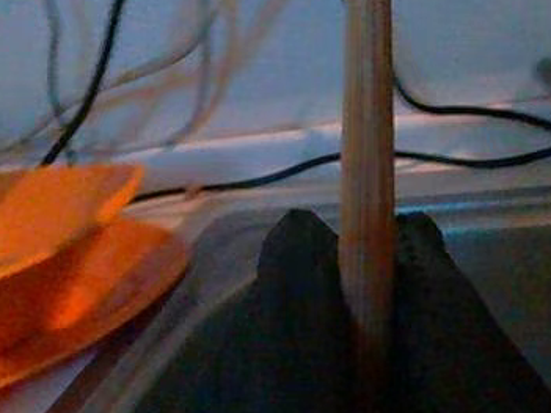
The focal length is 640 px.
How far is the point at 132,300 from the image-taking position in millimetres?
325

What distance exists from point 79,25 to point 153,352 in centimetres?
26.2

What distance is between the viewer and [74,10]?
0.456 m

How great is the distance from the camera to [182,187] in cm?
47.2

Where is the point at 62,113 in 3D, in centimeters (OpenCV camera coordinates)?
(-15.7, -6.9, 47.2)

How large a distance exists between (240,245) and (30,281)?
140 mm

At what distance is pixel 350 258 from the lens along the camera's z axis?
75mm

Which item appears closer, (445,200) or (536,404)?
(536,404)

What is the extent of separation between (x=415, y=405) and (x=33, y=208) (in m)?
0.355

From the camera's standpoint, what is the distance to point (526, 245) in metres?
0.338

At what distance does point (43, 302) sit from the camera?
300 millimetres

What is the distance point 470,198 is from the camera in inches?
14.67

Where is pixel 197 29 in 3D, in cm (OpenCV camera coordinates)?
(-5.2, -11.8, 42.1)

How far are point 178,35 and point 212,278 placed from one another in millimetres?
172

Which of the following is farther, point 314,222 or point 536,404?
point 314,222

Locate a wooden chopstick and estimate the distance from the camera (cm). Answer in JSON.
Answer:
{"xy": [366, 140], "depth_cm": 8.0}

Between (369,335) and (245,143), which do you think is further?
(245,143)

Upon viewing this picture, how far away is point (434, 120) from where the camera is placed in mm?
404
